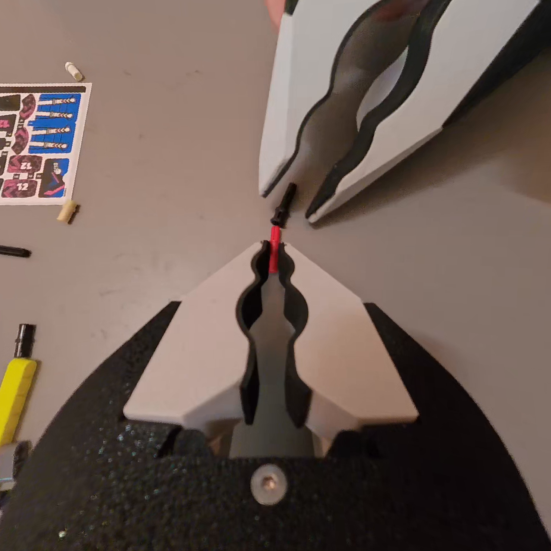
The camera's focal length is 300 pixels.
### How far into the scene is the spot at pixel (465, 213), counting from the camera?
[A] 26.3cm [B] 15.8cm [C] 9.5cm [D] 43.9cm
[B]

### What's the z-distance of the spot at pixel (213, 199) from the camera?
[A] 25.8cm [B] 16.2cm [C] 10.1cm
[B]

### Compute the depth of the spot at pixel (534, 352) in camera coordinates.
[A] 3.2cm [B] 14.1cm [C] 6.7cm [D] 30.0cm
[B]

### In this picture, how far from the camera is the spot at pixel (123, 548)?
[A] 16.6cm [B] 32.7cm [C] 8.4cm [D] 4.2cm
[D]

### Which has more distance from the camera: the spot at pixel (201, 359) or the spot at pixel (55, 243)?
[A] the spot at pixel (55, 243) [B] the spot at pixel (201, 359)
[A]

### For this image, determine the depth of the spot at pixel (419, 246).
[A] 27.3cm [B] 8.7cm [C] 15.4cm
[C]

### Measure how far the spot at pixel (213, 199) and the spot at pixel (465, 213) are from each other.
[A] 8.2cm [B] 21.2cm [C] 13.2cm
[C]

